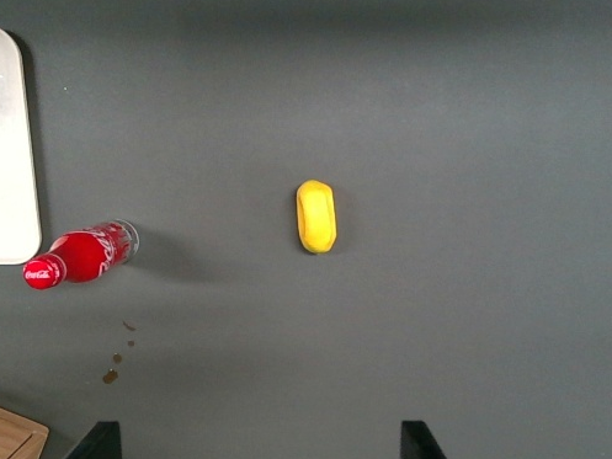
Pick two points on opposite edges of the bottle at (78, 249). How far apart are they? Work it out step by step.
True size ≈ 4.8 cm
Edges: (74, 232), (87, 279)
Apparent size = √((87 - 74)² + (279 - 232)²) = 49 px
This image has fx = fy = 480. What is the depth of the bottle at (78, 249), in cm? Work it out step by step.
Depth = focal length × true size / apparent size = 480 × 4.8 / 49 = 47.0 cm
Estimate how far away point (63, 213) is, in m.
0.567
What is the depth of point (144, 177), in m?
0.559
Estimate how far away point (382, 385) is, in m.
0.615
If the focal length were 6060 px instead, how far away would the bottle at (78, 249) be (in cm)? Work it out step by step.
Depth = focal length × true size / apparent size = 6060 × 4.8 / 49 = 593.6 cm
